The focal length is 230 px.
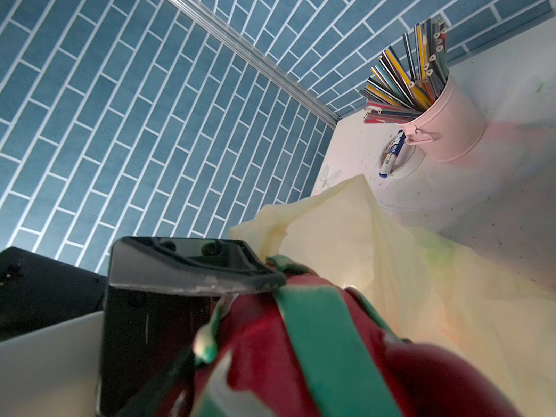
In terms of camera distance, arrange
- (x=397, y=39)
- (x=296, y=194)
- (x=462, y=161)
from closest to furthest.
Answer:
(x=462, y=161), (x=397, y=39), (x=296, y=194)

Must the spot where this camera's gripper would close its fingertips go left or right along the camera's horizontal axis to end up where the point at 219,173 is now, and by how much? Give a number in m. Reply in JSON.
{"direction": "left", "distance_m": 0.176}

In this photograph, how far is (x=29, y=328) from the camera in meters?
0.126

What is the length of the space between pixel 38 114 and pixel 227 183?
42.6cm

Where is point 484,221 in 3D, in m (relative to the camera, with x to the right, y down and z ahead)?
(0.289, 0.017, 0.309)

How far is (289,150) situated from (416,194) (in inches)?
18.52

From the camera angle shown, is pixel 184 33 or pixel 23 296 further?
pixel 184 33

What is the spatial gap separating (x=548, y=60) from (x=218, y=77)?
2.292 ft

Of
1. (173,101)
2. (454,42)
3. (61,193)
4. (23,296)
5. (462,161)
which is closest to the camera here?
(23,296)

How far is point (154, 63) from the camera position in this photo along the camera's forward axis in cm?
64.7

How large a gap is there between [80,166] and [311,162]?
64.5 centimetres

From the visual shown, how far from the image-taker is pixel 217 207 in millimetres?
720

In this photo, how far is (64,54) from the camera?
57.7 centimetres

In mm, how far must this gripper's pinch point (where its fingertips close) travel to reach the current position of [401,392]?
48

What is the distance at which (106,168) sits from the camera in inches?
24.07

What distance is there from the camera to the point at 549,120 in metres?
0.289

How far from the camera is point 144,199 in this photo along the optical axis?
644 millimetres

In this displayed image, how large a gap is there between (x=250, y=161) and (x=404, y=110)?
0.496 m

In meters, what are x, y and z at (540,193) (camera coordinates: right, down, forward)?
(0.324, -0.019, 0.268)

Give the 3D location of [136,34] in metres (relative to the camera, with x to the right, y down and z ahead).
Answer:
(-0.351, -0.406, 0.629)

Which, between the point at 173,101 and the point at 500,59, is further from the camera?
the point at 173,101

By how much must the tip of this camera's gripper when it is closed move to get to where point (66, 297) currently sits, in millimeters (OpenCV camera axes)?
(-128, -5, 51)

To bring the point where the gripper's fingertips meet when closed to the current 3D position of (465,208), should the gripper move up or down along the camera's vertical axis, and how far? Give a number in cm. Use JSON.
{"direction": "up", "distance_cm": 5.4}

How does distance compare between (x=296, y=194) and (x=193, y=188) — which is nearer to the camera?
(x=193, y=188)

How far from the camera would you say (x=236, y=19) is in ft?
2.164

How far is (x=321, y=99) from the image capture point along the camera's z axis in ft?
2.632

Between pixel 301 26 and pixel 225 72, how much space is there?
251 mm
